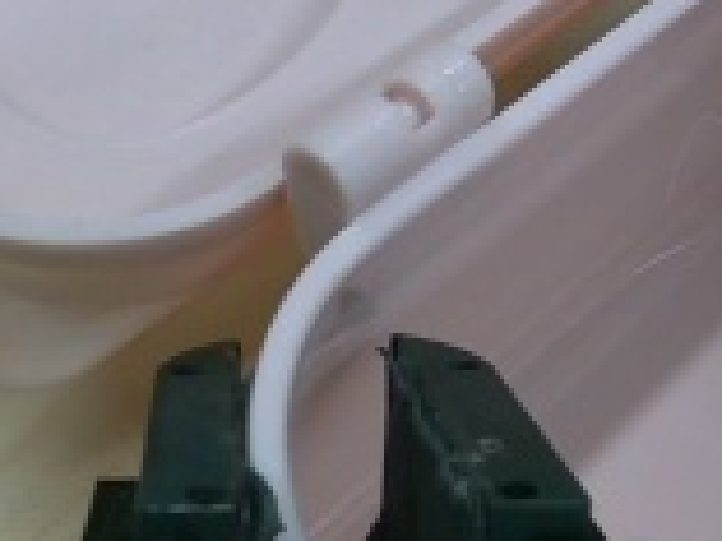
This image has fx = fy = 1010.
Along the camera's viewing axis, point x=659, y=353 is 24.3 cm out.
Point x=553, y=349 is at a depth of 23.5 cm.
The distance from point x=242, y=39 to point x=432, y=85 is 5.1 cm.
